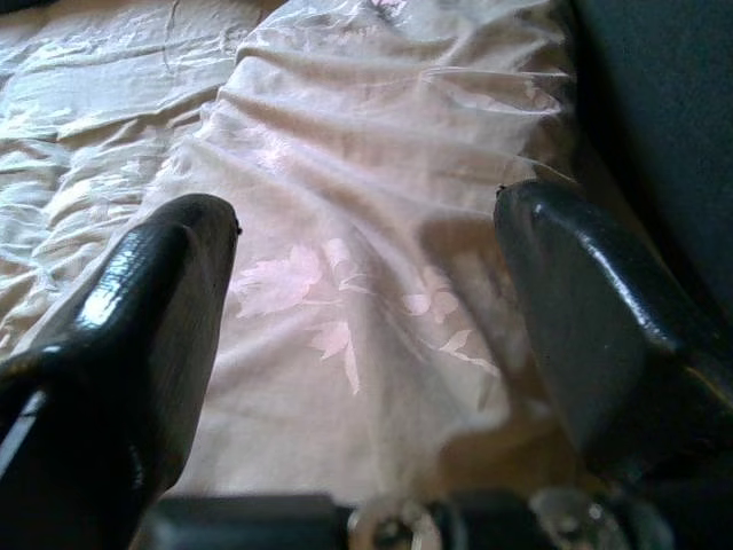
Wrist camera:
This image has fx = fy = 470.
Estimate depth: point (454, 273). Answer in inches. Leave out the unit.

9.7

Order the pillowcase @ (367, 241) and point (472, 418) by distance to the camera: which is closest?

point (472, 418)

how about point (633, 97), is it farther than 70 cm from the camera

No

